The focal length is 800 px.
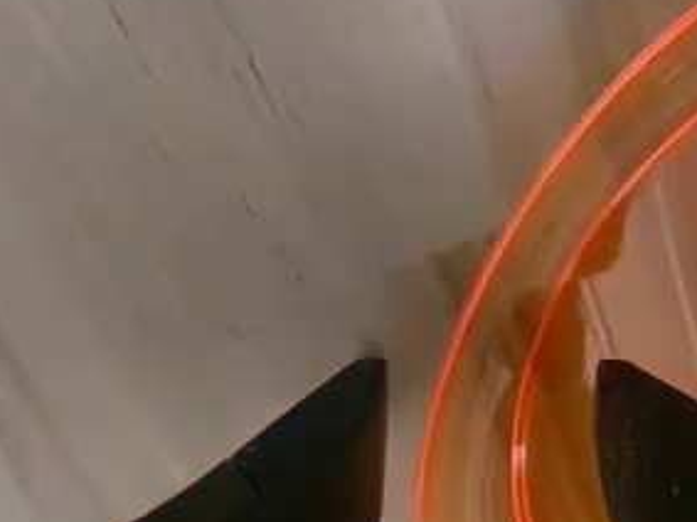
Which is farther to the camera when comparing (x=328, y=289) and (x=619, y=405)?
(x=328, y=289)

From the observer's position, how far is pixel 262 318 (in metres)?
0.11

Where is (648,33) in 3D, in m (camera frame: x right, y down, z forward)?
(0.041, -0.031, 0.105)

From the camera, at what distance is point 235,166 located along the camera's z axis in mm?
105

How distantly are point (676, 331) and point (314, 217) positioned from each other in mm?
60

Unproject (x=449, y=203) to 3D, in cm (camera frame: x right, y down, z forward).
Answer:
(1.4, -0.8, 11.0)

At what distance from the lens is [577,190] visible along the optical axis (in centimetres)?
11.2

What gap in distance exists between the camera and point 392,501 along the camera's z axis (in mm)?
127

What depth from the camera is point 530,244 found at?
11.4 cm

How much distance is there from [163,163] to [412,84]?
0.110 ft

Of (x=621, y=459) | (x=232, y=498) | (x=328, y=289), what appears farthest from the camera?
(x=328, y=289)

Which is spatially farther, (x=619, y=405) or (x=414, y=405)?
(x=414, y=405)

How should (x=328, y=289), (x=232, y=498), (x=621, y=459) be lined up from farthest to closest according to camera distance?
1. (x=328, y=289)
2. (x=621, y=459)
3. (x=232, y=498)

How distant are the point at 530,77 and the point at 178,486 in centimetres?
7.8

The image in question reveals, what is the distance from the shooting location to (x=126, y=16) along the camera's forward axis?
0.10m

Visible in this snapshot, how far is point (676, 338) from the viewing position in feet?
0.40

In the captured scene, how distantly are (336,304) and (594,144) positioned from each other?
0.141 feet

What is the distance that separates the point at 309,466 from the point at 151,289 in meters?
0.05

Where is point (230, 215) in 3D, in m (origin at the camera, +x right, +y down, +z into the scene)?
(-0.015, -0.006, 0.107)

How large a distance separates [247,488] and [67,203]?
0.05m

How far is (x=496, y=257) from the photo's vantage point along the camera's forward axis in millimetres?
114

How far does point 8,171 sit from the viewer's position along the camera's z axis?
102 millimetres

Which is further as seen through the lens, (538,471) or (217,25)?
(538,471)
